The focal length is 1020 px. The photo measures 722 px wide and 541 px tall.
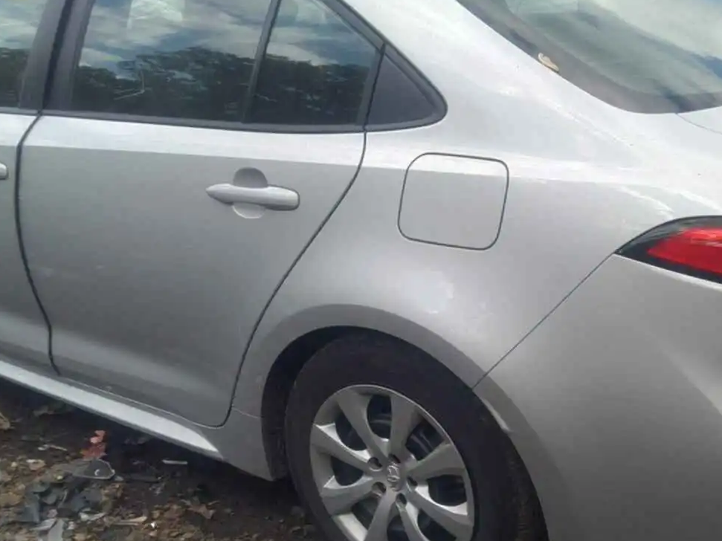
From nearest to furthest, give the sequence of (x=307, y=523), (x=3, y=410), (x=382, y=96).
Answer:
(x=382, y=96), (x=307, y=523), (x=3, y=410)

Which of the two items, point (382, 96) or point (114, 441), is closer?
point (382, 96)

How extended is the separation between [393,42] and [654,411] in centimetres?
103

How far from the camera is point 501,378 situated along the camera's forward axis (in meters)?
2.12

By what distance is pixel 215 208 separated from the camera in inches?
103

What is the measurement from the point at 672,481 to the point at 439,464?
548mm

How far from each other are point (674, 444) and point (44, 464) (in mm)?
2217

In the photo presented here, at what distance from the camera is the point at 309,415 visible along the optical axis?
2577 millimetres

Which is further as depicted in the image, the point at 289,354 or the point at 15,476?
the point at 15,476

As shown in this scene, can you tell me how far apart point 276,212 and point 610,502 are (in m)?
1.04

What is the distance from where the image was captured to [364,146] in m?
2.38

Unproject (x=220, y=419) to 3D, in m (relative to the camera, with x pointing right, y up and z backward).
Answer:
(-0.39, -0.41, -2.81)

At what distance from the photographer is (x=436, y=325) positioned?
219 cm

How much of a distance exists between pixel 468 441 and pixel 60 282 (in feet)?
4.75

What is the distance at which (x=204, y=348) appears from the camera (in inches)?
109

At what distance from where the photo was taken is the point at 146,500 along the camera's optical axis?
315 cm

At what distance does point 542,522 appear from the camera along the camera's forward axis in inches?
90.3

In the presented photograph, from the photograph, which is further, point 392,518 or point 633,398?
point 392,518

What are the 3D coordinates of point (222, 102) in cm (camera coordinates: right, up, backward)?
(-35, 43, -269)

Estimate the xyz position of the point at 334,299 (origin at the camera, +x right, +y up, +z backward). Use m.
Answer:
(-0.06, -0.07, -2.36)

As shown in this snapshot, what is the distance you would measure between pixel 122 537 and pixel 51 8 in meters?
1.58

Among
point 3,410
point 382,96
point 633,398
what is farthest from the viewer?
point 3,410

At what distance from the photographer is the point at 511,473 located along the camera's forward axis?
7.26 ft
